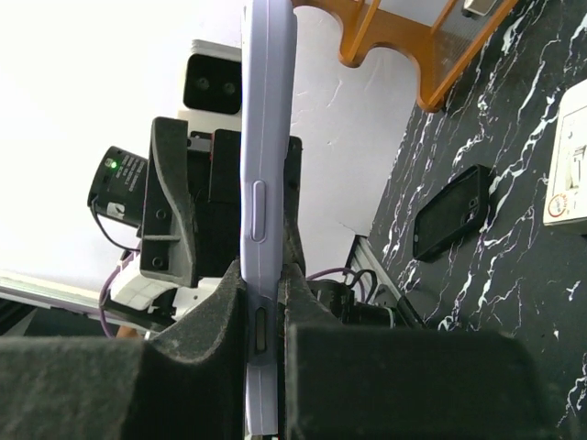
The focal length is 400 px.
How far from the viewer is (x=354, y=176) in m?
0.819

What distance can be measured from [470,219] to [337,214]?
0.399 meters

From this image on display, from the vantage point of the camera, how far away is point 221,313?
0.303 ft

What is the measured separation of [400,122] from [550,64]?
0.410 meters

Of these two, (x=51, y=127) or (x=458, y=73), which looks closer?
(x=458, y=73)

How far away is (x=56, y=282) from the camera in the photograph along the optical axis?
84.4 cm

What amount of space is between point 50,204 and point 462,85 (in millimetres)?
788

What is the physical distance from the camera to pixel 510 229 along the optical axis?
1.252ft

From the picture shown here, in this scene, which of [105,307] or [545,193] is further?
[105,307]

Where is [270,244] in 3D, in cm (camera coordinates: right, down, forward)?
(-0.7, 0.7, 11.4)

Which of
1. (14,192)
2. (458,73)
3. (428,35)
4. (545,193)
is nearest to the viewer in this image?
(545,193)

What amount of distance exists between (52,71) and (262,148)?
31.83 inches

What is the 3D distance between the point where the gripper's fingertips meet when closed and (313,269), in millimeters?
730

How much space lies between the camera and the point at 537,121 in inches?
15.14

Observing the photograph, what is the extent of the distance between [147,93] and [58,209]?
0.998ft

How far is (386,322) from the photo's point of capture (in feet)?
1.831

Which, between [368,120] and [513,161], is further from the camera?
[368,120]

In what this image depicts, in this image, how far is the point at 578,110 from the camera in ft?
0.951

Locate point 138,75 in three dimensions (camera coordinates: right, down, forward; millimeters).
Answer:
(-292, -271, 741)

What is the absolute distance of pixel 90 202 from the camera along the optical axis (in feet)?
1.034

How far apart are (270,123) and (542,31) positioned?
0.442m

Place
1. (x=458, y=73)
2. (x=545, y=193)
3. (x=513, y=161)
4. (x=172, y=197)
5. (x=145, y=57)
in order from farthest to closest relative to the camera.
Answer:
(x=145, y=57), (x=458, y=73), (x=513, y=161), (x=545, y=193), (x=172, y=197)

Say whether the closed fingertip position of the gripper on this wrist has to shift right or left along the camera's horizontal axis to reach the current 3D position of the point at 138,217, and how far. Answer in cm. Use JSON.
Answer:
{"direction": "left", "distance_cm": 11.7}

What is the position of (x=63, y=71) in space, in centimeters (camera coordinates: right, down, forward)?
(-43.0, -27.7, 73.4)

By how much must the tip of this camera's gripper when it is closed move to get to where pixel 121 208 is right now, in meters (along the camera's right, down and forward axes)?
(-0.128, -0.028, 0.167)

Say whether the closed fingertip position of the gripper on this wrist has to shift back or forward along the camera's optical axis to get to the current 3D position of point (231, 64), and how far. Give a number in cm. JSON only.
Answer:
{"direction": "forward", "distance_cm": 11.9}

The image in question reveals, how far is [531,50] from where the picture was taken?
42.5cm
